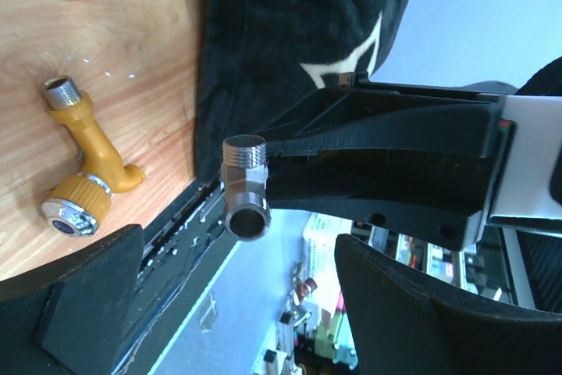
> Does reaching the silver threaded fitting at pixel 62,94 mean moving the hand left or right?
Looks like left.
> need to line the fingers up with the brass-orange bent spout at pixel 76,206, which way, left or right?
left
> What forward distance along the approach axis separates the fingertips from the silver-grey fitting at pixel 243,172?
Something like 2.3 cm.
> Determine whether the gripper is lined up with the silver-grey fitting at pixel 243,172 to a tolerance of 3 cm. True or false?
True.
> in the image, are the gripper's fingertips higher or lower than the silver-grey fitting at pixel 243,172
In the image, the gripper's fingertips appear lower than the silver-grey fitting at pixel 243,172.
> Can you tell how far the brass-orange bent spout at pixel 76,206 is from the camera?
Approximately 21.6 cm.
